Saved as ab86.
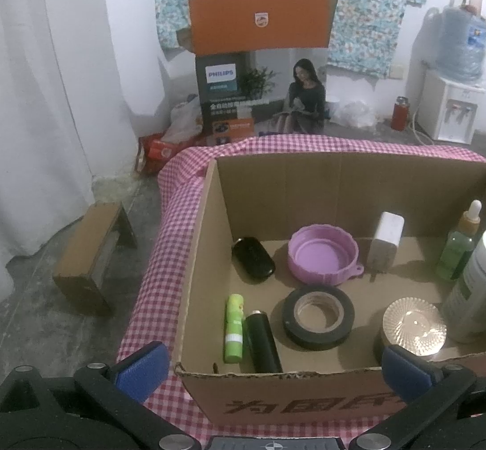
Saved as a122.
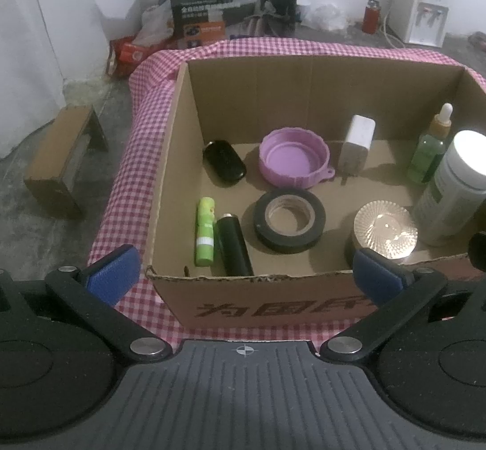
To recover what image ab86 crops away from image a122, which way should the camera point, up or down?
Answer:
Down
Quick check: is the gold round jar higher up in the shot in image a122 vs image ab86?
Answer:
Yes
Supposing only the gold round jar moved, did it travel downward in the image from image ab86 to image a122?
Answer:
No
